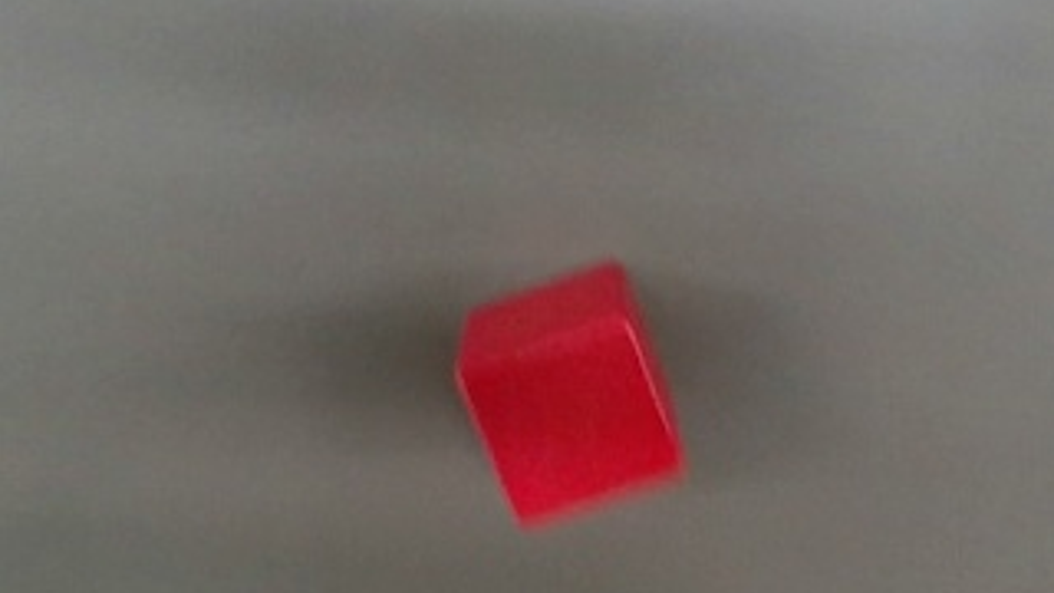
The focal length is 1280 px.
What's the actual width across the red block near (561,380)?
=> 5.0 cm
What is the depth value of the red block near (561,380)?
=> 33.0 cm
